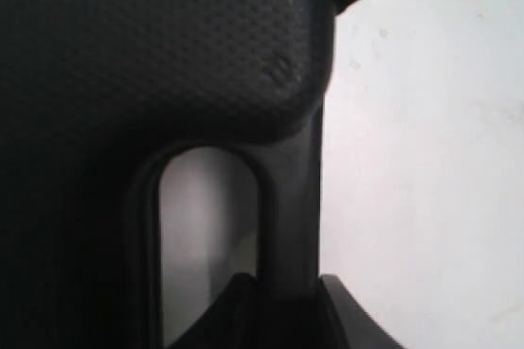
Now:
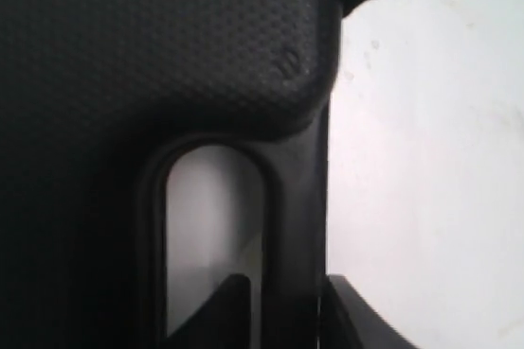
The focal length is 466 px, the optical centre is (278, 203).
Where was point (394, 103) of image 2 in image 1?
[395, 97]
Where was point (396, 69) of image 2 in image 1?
[398, 62]
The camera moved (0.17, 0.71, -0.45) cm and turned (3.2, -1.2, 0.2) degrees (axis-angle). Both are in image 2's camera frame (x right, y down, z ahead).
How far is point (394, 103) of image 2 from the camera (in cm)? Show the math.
Match in image 1: (395, 97)
Lens distortion: small
Without the rotation = (395, 97) rotated by (-3.2, 1.2, -0.2) degrees = (404, 123)
Parallax in y = 123 - 103 = 20 px
Pixels from centre = 123 - 203 = -80 px
Depth = (focal length × move down - pixels from centre × move ahead) / parallax = (466 × 0.71 - (-80) × (-0.45)) / 20 = (330.86 - 36) / 20 = 294.86 / 20 = 14.7 cm
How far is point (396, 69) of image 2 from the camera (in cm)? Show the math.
Match in image 1: (398, 62)
Lens distortion: small
Without the rotation = (398, 62) rotated by (-3.2, 1.2, -0.2) degrees = (406, 89)
Parallax in y = 89 - 69 = 20 px
Pixels from centre = 89 - 203 = -114 px
Depth = (focal length × move down - pixels from centre × move ahead) / parallax = (466 × 0.71 - (-114) × (-0.45)) / 20 = (330.86 - 51.3) / 20 = 279.56 / 20 = 14.0 cm
